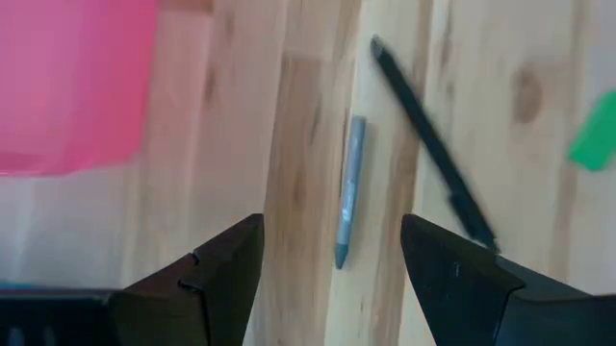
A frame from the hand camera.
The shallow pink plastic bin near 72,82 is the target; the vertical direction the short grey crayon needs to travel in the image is up.
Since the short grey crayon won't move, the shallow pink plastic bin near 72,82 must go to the right in the image to meet it.
